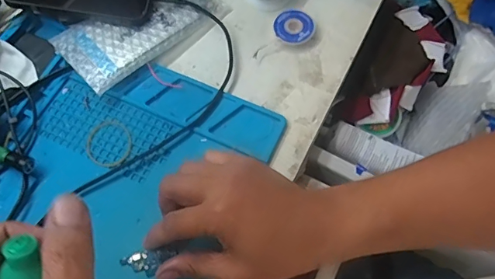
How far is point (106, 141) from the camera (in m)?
0.417
